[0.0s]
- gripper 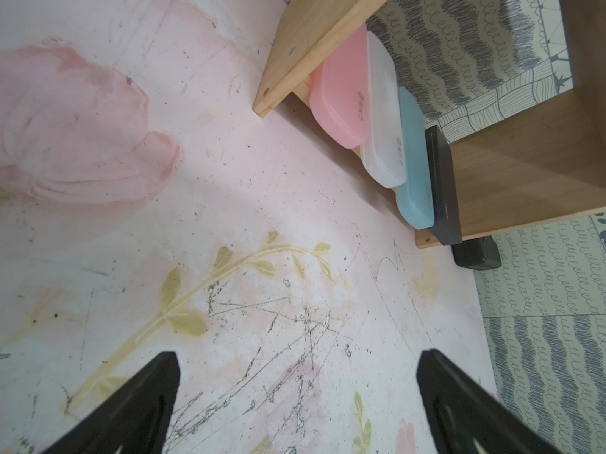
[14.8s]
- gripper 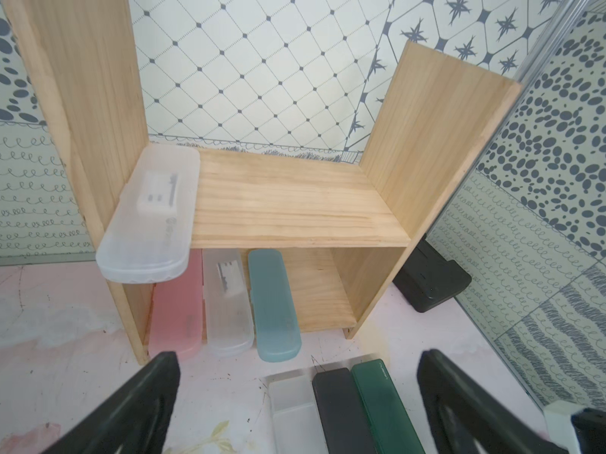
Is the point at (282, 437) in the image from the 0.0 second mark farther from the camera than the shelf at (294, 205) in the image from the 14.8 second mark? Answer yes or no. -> No.
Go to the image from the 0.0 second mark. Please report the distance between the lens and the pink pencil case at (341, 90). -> Approx. 25.0 cm.
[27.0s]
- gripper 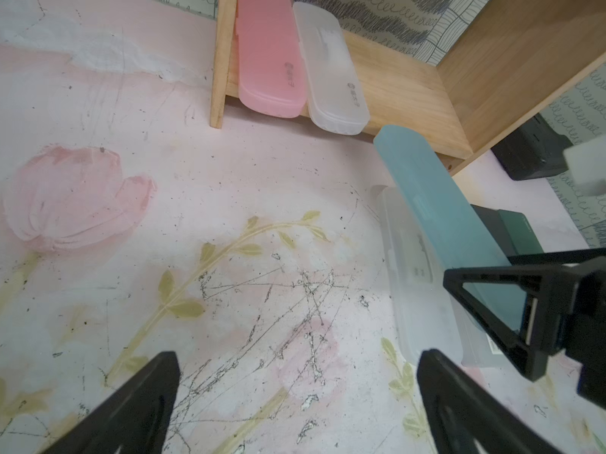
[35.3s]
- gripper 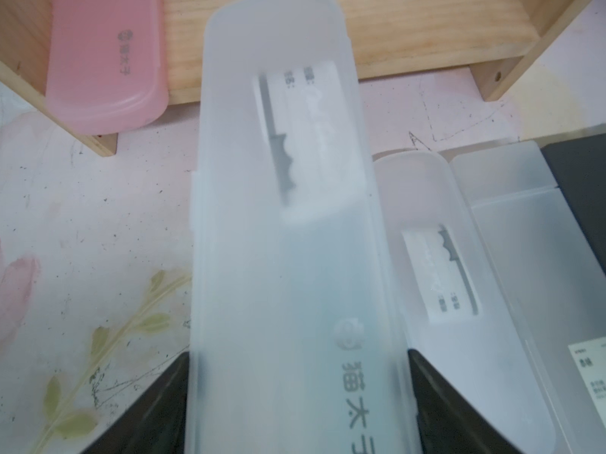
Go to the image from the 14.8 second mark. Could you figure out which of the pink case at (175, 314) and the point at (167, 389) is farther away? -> The pink case at (175, 314).
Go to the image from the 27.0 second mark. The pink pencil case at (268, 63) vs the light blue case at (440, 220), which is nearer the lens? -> The light blue case.
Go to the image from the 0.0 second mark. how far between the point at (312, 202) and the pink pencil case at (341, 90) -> Approx. 11.9 cm.
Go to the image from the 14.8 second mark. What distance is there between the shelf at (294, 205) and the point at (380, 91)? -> Approx. 33.0 cm.
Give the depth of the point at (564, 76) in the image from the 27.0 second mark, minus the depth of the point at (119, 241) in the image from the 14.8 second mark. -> 7.1 cm.
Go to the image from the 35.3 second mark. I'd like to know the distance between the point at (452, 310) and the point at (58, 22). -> Approx. 35.0 cm.
